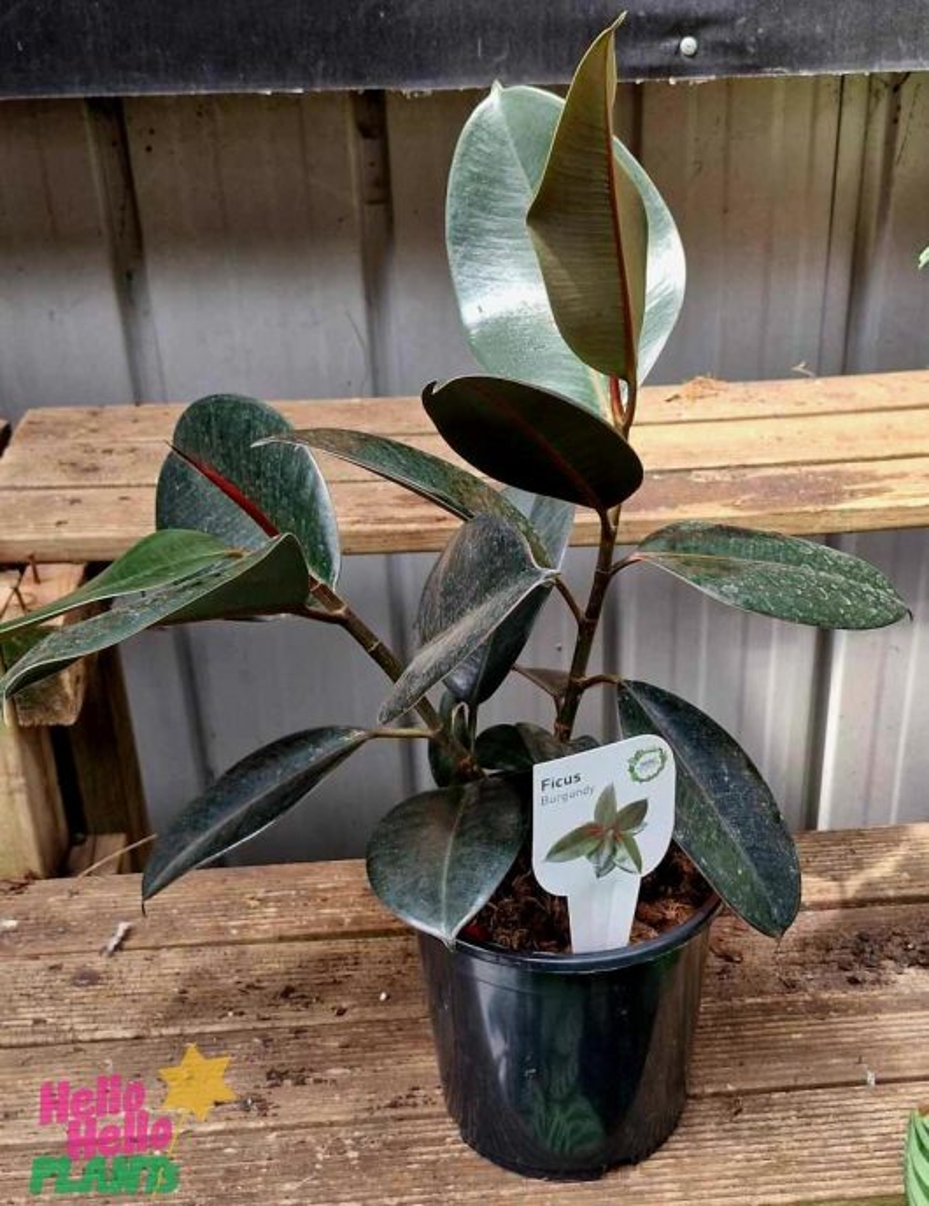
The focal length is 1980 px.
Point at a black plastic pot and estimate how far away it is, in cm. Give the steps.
Pixel: (567, 1049)
Endpoints: (440, 1073), (696, 1017)
Size in the image = sqrt((696 - 440)^2 + (1073 - 1017)^2) = 262 px
Real size ≈ 14.3 cm
Depth = focal length * real size / size in the image = 1980 * 14.3 / 262 = 108.1 cm
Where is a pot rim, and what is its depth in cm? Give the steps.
Pixel: (596, 956)
Endpoints: (456, 952), (719, 910)
Size in the image = sqrt((719 - 456)^2 + (952 - 910)^2) = 266 px
Real size ≈ 13.9 cm
Depth = focal length * real size / size in the image = 1980 * 13.9 / 266 = 103.5 cm
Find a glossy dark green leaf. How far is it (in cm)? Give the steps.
Pixel: (593, 223)
Endpoints: (593, 44), (600, 370)
Size in the image = sqrt((600 - 593)^2 + (370 - 44)^2) = 326 px
Real size ≈ 14.6 cm
Depth = focal length * real size / size in the image = 1980 * 14.6 / 326 = 88.7 cm
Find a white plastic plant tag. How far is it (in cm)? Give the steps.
Pixel: (603, 833)
Endpoints: (579, 952), (621, 742)
Size in the image = sqrt((621 - 579)^2 + (952 - 742)^2) = 214 px
Real size ≈ 11.0 cm
Depth = focal length * real size / size in the image = 1980 * 11.0 / 214 = 101.8 cm
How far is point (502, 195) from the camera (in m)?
1.046
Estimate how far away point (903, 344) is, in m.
1.576
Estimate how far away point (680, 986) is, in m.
1.078
